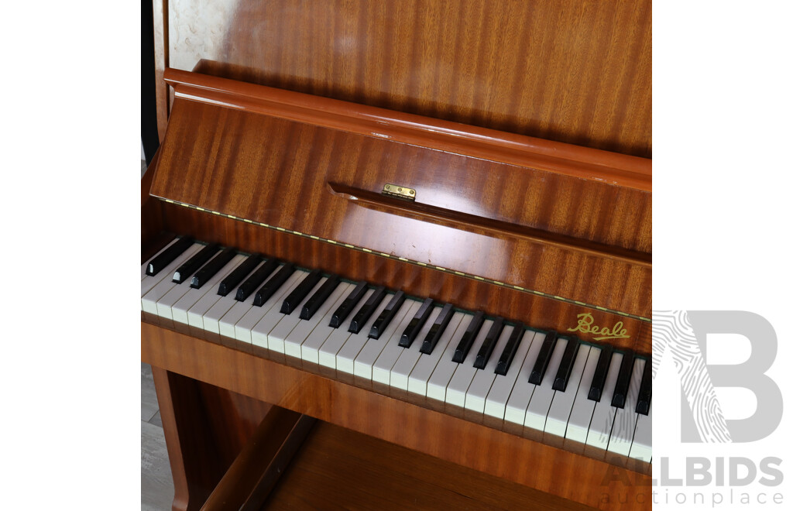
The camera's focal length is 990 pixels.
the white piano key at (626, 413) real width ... 2.8 centimetres
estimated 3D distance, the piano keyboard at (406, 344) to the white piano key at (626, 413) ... 26.8 centimetres
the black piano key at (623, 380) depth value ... 113.2 centimetres
